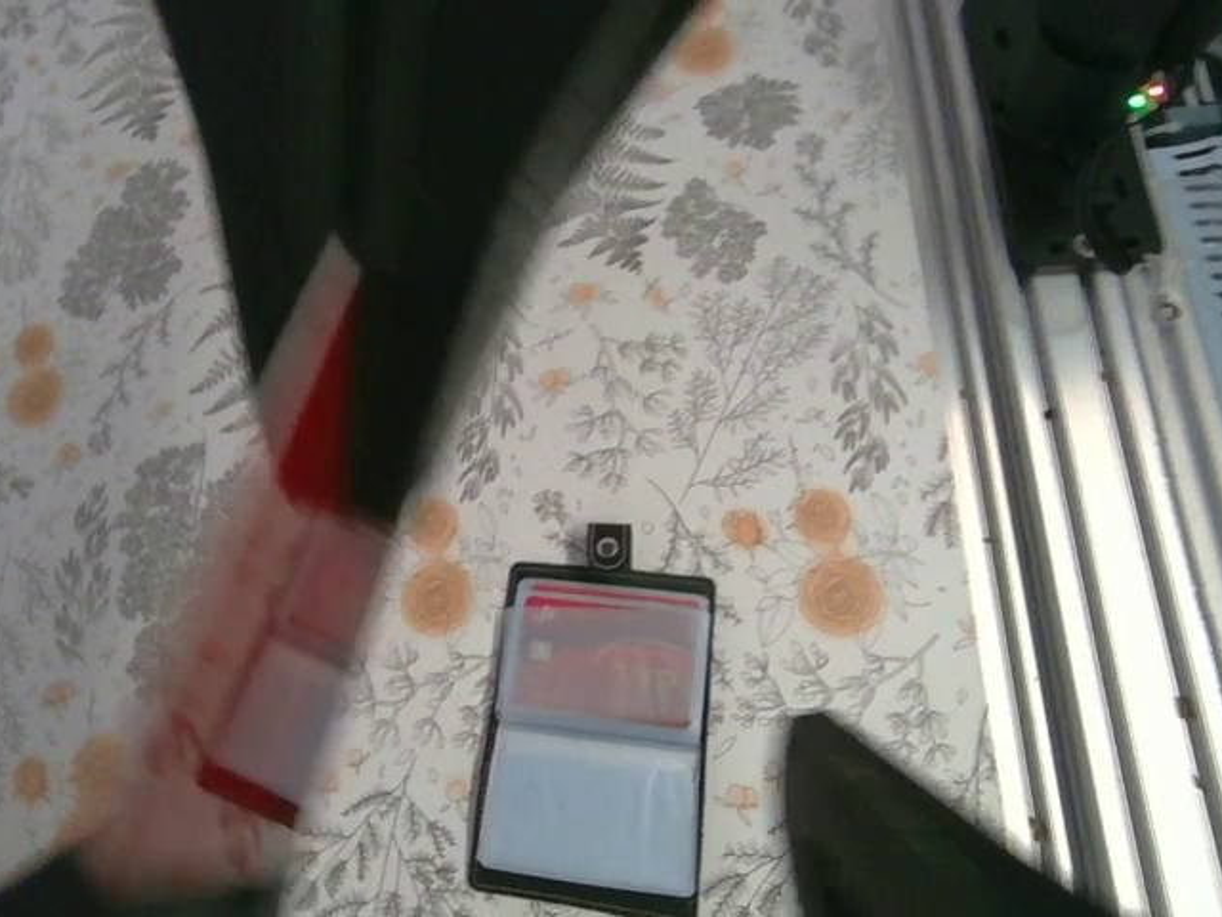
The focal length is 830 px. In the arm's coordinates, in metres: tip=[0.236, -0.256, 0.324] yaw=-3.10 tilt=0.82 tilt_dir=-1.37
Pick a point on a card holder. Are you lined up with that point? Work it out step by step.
Card holder: at (587, 812)
Spot straight below the gripper: (661, 769)
Offset right in the picture: about -0.034 m
Offset up in the picture: about -0.019 m
Picture right, in the arm's axes = (cos(yaw), sin(yaw)) = (cos(-3.10), sin(-3.10)) = (-0.999, -0.042)
Picture up, in the arm's axes = (-sin(yaw), cos(yaw)) = (0.042, -0.999)
Move = offset right * picture right + offset up * picture up = -0.034 * (-0.999, -0.042) + (-0.019) * (0.042, -0.999) = (0.033, 0.020) m
Goal = tip + move = (0.236, -0.256) + (0.033, 0.020) = (0.269, -0.236) m
Length of the move = sqrt(0.033^2 + 0.020^2) = 0.039 m
Lined up (within 0.02 m)? 0.039 >= 0.02, so no
